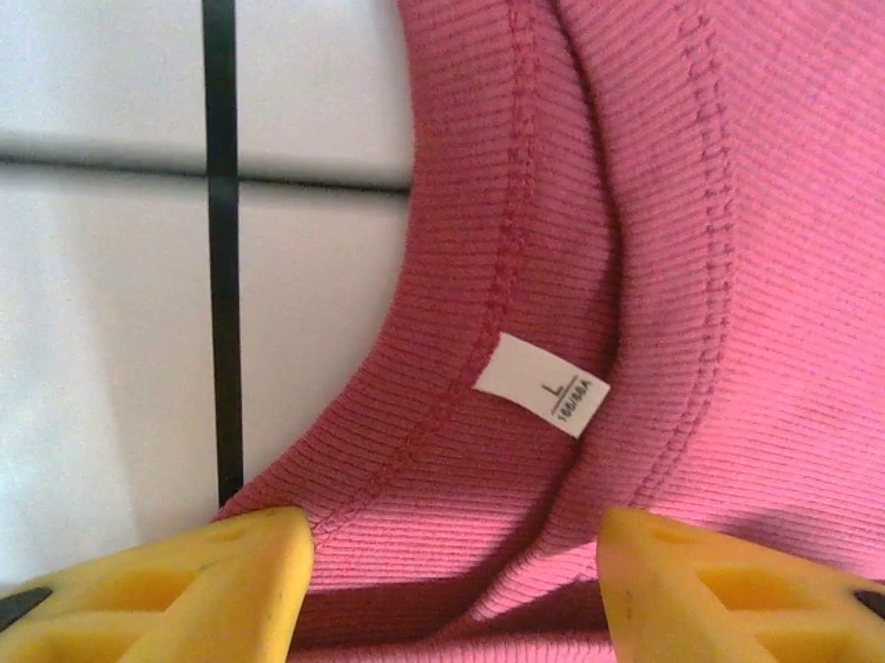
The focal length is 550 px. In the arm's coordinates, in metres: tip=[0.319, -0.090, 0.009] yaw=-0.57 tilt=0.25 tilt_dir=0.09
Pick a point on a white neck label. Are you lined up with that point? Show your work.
White neck label: at (523, 373)
Where the gripper would land: (448, 533)
Error right in the picture ~ 0.011 m
Error up in the picture ~ 0.029 m
Picture right, in the arm's axes = (cos(yaw), sin(yaw)) = (cos(-0.57), sin(-0.57)) = (0.842, -0.540)
Picture up, in the arm's axes = (-sin(yaw), cos(yaw)) = (0.540, 0.842)
Move = error right * picture right + error up * picture up = 0.011 * (0.842, -0.540) + 0.029 * (0.540, 0.842) = (0.025, 0.018) m
New position = tip + move = (0.319, -0.090) + (0.025, 0.018) = (0.344, -0.072) m
Distance to move = sqrt(0.025**2 + 0.018**2) = 0.031 m
Lined up (within 0.02 m)? 0.031 >= 0.02, so no
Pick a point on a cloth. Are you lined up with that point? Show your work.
Cloth: at (650, 192)
Where the gripper would land: (448, 533)
Error right in the picture ~ 0.029 m
Error up in the picture ~ 0.057 m
Picture right, in the arm's axes = (cos(yaw), sin(yaw)) = (cos(-0.57), sin(-0.57)) = (0.842, -0.540)
Picture up, in the arm's axes = (-sin(yaw), cos(yaw)) = (0.540, 0.842)
Move = error right * picture right + error up * picture up = 0.029 * (0.842, -0.540) + 0.057 * (0.540, 0.842) = (0.055, 0.032) m
New position = tip + move = (0.319, -0.090) + (0.055, 0.032) = (0.374, -0.058) m
Distance to move = sqrt(0.055**2 + 0.032**2) = 0.064 m
Lined up (within 0.02 m)? 0.064 >= 0.02, so no
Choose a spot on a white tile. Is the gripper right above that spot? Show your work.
White tile: at (321, 258)
Where the gripper would land: (448, 533)
Error right in the picture ~ -0.019 m
Error up in the picture ~ 0.047 m
Picture right, in the arm's axes = (cos(yaw), sin(yaw)) = (cos(-0.57), sin(-0.57)) = (0.842, -0.540)
Picture up, in the arm's axes = (-sin(yaw), cos(yaw)) = (0.540, 0.842)
Move = error right * picture right + error up * picture up = -0.019 * (0.842, -0.540) + 0.047 * (0.540, 0.842) = (0.009, 0.050) m
New position = tip + move = (0.319, -0.090) + (0.009, 0.050) = (0.328, -0.040) m
Distance to move = sqrt(0.009**2 + 0.050**2) = 0.051 m
Lined up (within 0.02 m)? 0.051 >= 0.02, so no
